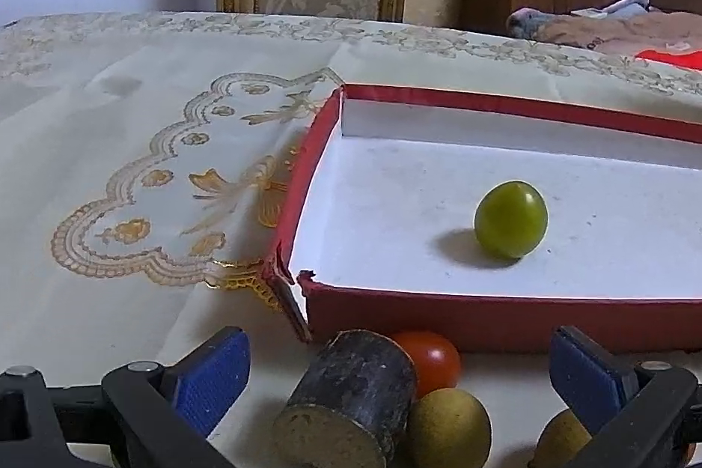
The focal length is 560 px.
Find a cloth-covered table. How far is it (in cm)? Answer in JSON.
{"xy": [32, 182], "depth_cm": 27.1}
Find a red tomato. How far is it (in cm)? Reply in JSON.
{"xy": [430, 359], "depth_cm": 17.0}
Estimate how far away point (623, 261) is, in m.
0.262
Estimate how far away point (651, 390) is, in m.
0.086
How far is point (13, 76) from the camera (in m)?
0.422
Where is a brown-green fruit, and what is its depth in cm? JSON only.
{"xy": [451, 436], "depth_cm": 14.6}
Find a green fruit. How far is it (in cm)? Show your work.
Location: (511, 221)
Edges: (478, 245), (542, 197)
Apparent size = sqrt((542 - 478)**2 + (245 - 197)**2) = 80 px
Real size ~ 3.6 cm
Distance = focal length * real size / apparent size = 560 * 3.6 / 80 = 25.2 cm
